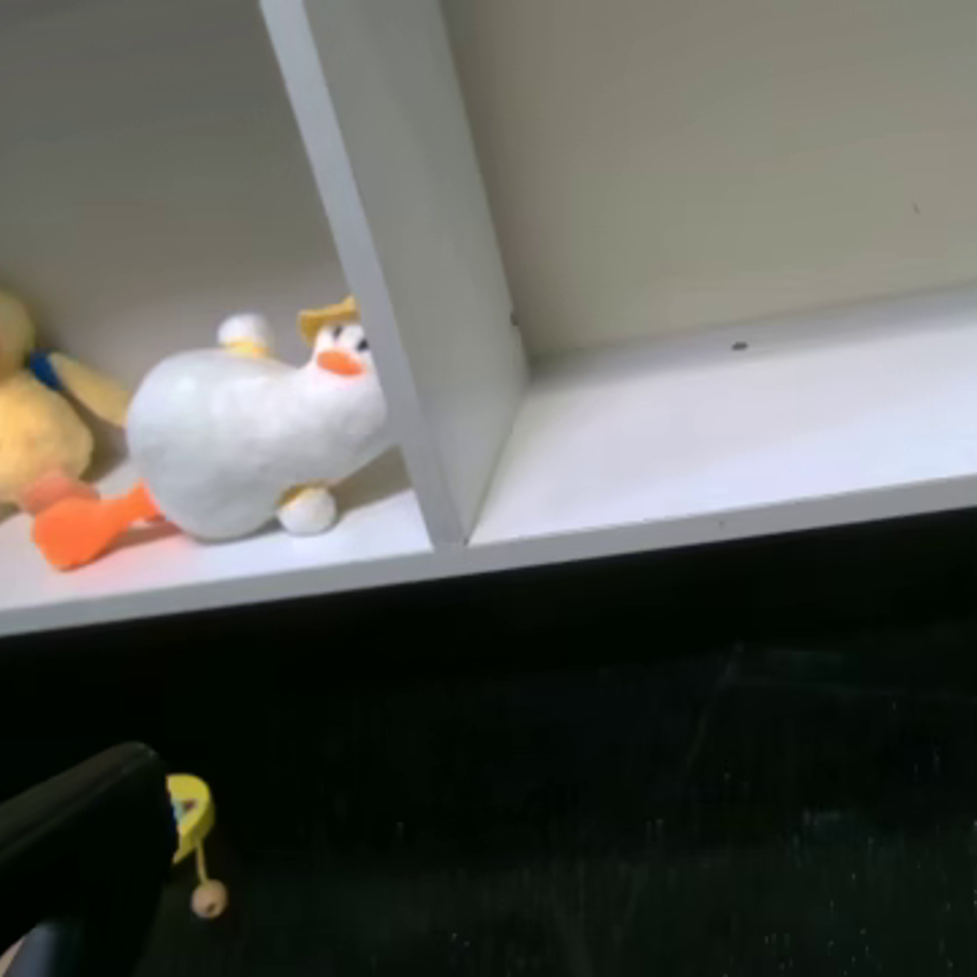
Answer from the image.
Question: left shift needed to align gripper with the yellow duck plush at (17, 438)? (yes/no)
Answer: Yes

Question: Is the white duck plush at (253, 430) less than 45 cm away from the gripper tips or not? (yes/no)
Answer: Yes

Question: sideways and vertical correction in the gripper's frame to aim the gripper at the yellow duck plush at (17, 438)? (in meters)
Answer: left by 0.288, then down by 0.102

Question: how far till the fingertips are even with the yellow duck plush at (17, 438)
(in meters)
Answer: 0.317

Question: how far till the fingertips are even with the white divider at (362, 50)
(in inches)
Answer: 10.1

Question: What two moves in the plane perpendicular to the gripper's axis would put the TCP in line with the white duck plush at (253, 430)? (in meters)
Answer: left by 0.135, then down by 0.062

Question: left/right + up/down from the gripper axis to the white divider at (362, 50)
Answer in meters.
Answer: left by 0.082, then up by 0.068

